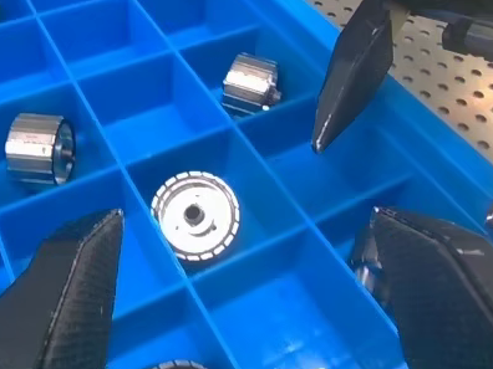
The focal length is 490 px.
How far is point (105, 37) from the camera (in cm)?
27.6
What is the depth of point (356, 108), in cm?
17.6
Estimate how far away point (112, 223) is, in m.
0.096
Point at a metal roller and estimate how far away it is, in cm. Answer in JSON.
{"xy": [41, 144], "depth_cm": 20.4}
